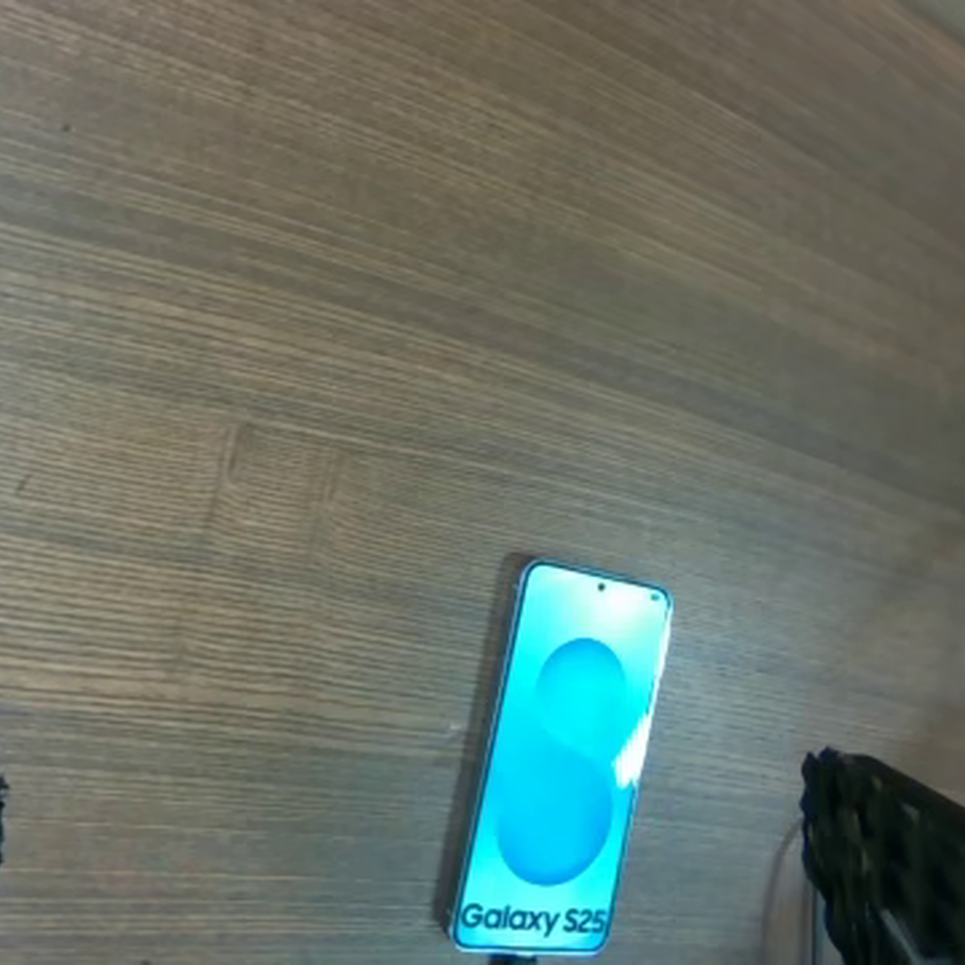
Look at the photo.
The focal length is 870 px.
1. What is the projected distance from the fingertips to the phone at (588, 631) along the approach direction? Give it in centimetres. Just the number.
20.9
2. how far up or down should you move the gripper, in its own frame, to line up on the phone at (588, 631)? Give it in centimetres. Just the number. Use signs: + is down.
12.8
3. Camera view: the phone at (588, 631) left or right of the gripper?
right
